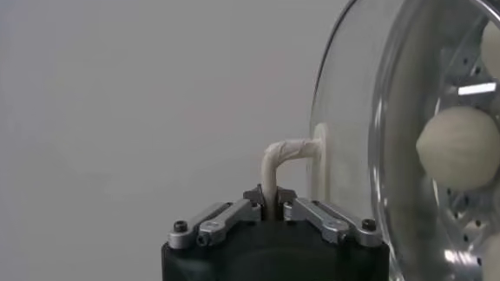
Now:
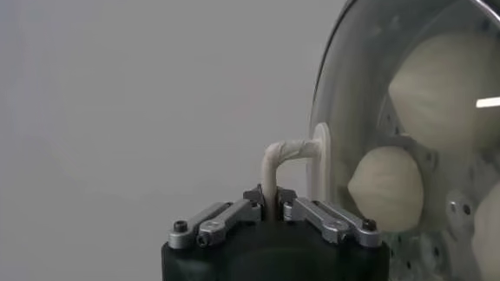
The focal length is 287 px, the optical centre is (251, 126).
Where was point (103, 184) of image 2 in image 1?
[151, 151]
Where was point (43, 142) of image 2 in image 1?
[97, 108]
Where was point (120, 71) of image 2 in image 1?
[171, 43]
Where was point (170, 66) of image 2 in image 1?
[220, 39]
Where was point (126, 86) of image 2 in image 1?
[176, 57]
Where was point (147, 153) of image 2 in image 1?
[193, 124]
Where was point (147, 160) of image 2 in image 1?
[193, 131]
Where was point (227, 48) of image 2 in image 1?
[276, 23]
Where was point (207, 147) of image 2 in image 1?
[251, 120]
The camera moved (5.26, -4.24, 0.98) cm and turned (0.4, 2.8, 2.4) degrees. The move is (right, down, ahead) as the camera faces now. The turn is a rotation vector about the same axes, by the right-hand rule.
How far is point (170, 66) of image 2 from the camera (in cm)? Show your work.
In image 1: (220, 39)
Lens distortion: small
With the camera's turn undone = (220, 39) rotated by (-0.4, -2.8, -2.4) degrees = (202, 42)
Parallax in x = 202 - 170 = 32 px
Pixels from centre = 202 - 251 = -49 px
Depth = (focal length · move right - pixels from centre · move ahead) / parallax = (287 · 5.26 - (-49) · 0.98) / 32 = (1509.62 - (-48.02)) / 32 = 1557.64 / 32 = 48.7 cm
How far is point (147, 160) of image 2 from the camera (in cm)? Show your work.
In image 1: (193, 131)
Lens distortion: small
With the camera's turn undone = (193, 131) rotated by (-0.4, -2.8, -2.4) degrees = (179, 136)
Parallax in x = 179 - 147 = 32 px
Pixels from centre = 179 - 251 = -72 px
Depth = (focal length · move right - pixels from centre · move ahead) / parallax = (287 · 5.26 - (-72) · 0.98) / 32 = (1509.62 - (-70.56)) / 32 = 1580.18 / 32 = 49.4 cm
